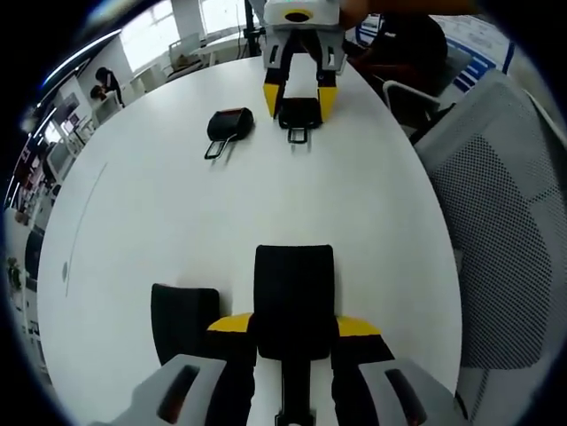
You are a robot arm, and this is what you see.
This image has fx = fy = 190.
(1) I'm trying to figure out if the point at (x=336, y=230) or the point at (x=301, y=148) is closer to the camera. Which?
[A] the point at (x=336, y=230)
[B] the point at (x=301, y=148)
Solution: [A]
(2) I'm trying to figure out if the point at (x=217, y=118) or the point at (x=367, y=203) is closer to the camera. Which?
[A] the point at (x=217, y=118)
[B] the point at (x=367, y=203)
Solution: [B]
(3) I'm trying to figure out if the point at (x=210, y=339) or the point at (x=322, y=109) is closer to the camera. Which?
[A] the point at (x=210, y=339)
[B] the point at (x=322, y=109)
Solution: [A]
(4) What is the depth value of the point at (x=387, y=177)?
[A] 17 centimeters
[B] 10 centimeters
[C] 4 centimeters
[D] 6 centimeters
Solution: [A]
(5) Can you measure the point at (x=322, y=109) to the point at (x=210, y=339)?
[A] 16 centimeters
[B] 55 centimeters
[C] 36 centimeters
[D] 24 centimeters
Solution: [D]
